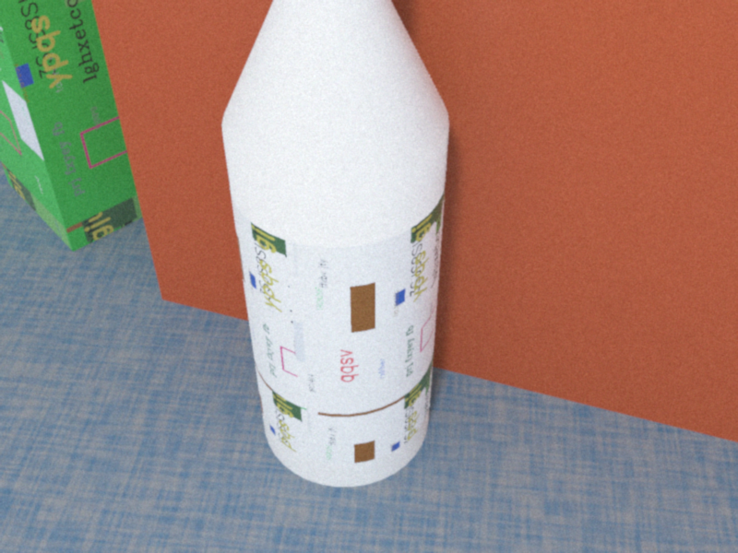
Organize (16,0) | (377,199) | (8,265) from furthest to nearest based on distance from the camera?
(8,265) > (16,0) > (377,199)

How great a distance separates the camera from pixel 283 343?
28.2cm

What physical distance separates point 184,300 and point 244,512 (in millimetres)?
109

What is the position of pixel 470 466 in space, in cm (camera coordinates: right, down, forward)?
(3.8, 7.1, 33.6)

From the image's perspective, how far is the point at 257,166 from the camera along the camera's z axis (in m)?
0.237

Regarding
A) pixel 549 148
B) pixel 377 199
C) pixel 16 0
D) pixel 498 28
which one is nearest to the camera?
pixel 377 199

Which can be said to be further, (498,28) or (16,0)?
(16,0)

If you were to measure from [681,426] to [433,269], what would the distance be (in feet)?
0.447

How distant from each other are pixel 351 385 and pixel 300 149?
9.0cm

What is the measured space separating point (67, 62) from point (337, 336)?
0.591 feet

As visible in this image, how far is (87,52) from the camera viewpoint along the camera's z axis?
36.9cm

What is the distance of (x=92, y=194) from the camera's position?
41.0 centimetres

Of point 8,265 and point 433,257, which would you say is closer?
point 433,257

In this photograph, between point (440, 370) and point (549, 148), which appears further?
point (440, 370)

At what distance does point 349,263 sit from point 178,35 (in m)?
0.106

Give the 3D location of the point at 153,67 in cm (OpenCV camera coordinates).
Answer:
(-7.4, -7.2, 31.0)

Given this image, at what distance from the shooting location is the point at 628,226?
292 mm

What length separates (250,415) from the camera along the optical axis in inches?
13.92

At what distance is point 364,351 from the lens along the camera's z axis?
278 millimetres

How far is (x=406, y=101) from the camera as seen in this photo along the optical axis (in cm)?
23.4

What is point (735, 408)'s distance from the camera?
33.2cm

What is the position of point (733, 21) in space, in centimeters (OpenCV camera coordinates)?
(9.6, -6.7, 23.6)

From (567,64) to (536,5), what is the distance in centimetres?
2.0
